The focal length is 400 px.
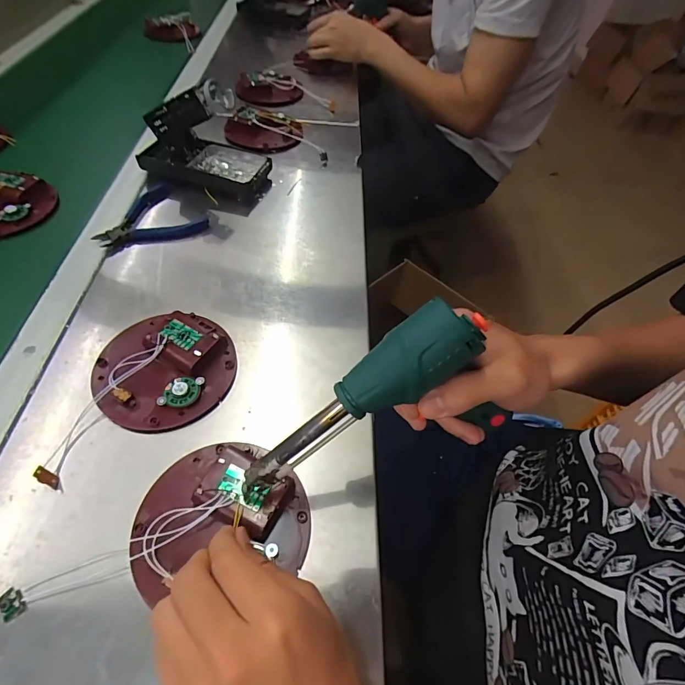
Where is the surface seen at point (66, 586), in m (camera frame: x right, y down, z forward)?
(-0.184, 0.163, 0.264)

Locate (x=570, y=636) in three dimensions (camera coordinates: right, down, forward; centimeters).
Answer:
(13.5, 17.3, 23.3)

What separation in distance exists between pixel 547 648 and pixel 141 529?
0.28 m

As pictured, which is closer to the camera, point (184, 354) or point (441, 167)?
point (184, 354)

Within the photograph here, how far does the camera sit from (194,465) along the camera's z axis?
1.015ft

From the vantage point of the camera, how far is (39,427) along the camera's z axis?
0.33 metres

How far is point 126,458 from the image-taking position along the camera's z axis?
319 millimetres

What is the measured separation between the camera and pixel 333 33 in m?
0.78

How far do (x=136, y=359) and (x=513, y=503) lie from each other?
14.04 inches

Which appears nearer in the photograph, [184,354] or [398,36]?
[184,354]

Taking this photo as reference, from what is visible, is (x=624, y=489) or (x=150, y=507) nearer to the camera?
(x=624, y=489)

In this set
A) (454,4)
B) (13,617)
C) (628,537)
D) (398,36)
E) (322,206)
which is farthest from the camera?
(398,36)

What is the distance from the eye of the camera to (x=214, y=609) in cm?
19.8

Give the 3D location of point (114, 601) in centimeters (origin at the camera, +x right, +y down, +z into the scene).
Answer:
(-15.2, 17.3, 26.4)

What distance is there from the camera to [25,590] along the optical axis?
0.850ft

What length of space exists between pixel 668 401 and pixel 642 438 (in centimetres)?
2.6

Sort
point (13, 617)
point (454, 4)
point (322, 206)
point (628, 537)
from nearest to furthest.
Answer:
point (628, 537) → point (13, 617) → point (322, 206) → point (454, 4)

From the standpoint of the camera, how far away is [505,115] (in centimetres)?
82.7

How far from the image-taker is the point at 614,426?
0.25 meters

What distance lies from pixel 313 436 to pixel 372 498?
205 millimetres

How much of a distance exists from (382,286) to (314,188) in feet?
1.72

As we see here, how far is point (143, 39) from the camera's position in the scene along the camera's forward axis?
0.94 meters

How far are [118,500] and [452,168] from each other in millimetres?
977
